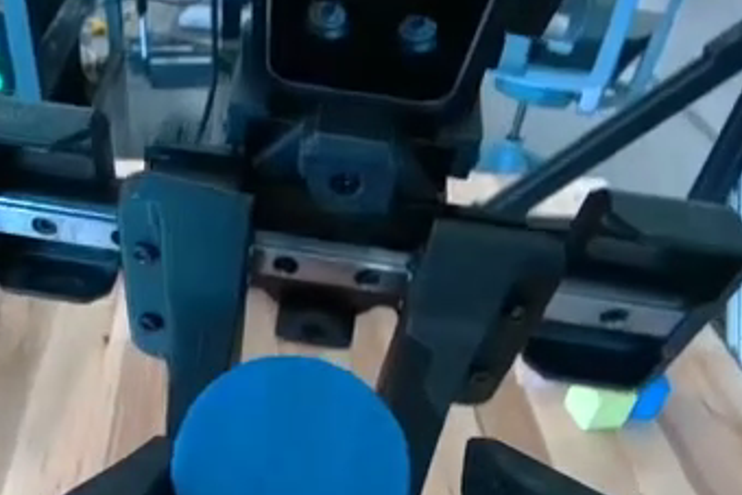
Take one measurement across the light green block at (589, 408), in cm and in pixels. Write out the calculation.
Actual size: about 4.4 cm
Edges: (566, 408), (631, 408)
Apparent size = 631 - 566 = 65 px
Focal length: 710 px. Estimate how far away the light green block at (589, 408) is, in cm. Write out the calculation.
Depth = focal length * actual size / apparent size = 710 * 4.4 / 65 = 48.1 cm
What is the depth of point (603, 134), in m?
0.542
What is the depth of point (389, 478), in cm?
9.4
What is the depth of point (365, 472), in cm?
9.4
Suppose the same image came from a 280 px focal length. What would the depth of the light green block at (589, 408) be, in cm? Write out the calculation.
Depth = focal length * actual size / apparent size = 280 * 4.4 / 65 = 19.0 cm
